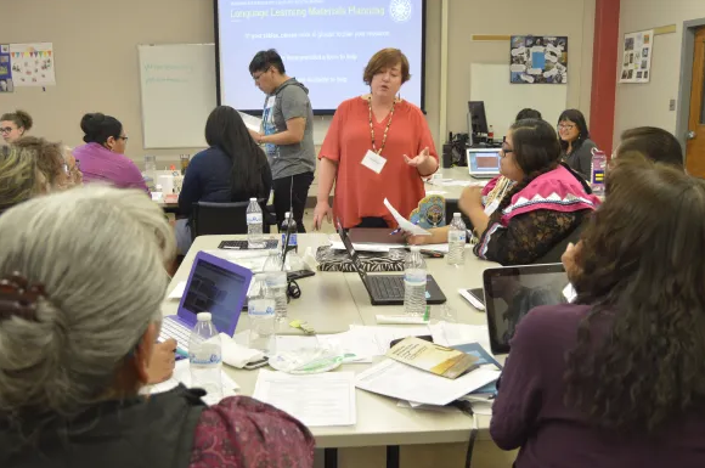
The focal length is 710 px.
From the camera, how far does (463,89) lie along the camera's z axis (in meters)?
7.89

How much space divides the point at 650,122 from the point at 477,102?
193cm

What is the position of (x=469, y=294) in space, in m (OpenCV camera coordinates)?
(0.40, 0.21, 2.44)

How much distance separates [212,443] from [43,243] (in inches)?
12.5

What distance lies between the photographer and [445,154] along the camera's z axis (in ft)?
21.3

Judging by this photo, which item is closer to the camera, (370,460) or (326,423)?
(326,423)

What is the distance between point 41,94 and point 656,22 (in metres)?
6.37

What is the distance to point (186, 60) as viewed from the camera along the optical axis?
7.46 m

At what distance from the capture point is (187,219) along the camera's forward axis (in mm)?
4318

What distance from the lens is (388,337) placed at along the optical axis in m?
2.05

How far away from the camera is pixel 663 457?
1.08m

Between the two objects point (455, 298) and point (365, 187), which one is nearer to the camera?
point (455, 298)

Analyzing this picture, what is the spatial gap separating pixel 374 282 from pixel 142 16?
5918 millimetres

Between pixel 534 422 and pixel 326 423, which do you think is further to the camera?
pixel 326 423

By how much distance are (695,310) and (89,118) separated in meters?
3.84

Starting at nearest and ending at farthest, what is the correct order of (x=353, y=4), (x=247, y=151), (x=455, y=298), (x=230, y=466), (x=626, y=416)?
1. (x=230, y=466)
2. (x=626, y=416)
3. (x=455, y=298)
4. (x=247, y=151)
5. (x=353, y=4)

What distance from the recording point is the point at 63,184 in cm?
212

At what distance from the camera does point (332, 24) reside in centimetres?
750

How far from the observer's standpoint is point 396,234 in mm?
3111

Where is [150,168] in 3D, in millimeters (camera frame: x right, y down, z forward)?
(-1726, -559, 5982)

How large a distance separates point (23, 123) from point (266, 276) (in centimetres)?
400

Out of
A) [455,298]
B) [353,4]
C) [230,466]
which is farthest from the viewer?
[353,4]

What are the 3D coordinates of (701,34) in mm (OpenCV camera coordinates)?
(3185, -1815, 6630)
